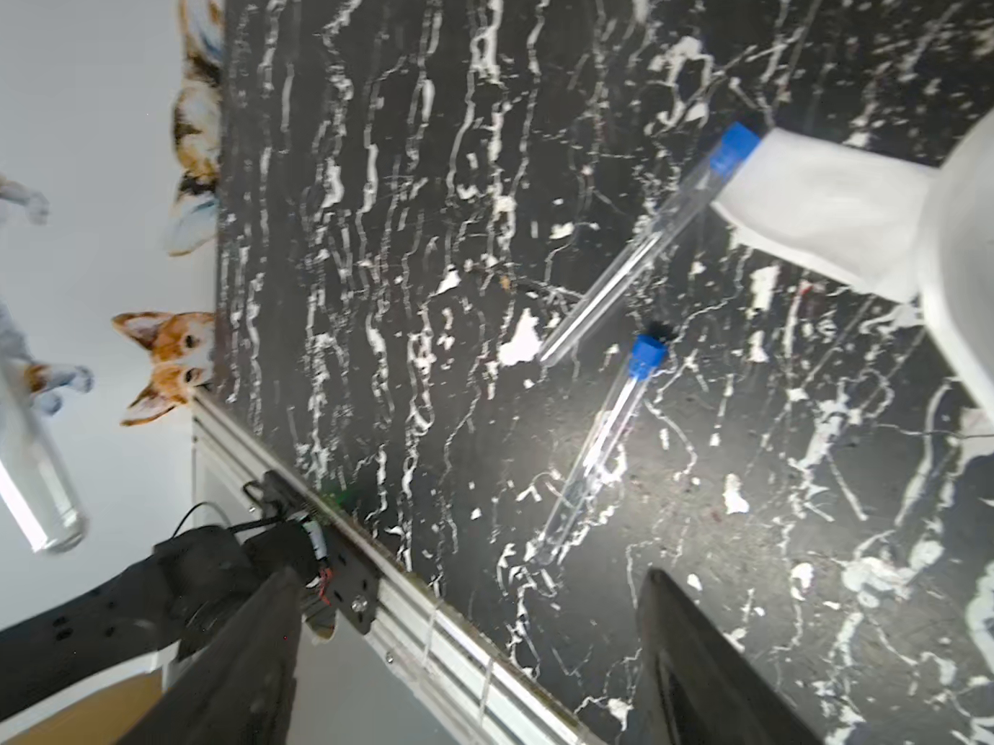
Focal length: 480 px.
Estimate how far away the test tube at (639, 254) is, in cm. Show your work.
Physical size: about 16.3 cm
Opposite edges: (541, 364), (750, 131)
Apparent size = sqrt((750 - 541)^2 + (364 - 131)^2) = 313 px
Depth = focal length * physical size / apparent size = 480 * 16.3 / 313 = 25.0 cm
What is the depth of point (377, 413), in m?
0.430
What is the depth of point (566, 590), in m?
0.320
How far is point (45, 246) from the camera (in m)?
0.515
